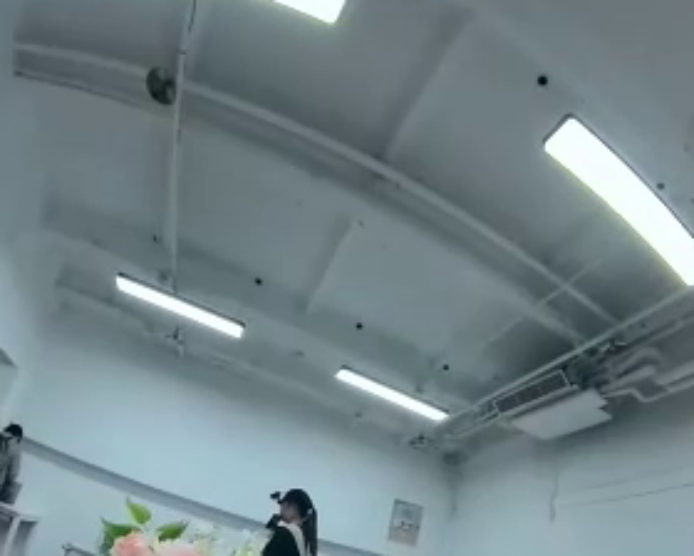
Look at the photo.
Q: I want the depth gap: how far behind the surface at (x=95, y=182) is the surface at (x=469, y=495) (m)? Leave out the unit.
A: 0.75
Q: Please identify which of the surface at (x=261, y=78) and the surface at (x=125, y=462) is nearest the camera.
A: surface at (x=261, y=78)
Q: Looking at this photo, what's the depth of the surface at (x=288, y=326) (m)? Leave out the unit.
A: 3.72
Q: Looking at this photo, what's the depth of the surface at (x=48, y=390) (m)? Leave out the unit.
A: 3.65
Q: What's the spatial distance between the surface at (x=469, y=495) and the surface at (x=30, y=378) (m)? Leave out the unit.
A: 5.62
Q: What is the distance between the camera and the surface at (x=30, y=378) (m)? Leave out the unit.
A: 3.66
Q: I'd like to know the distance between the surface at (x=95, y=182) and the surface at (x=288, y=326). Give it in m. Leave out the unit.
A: 2.27
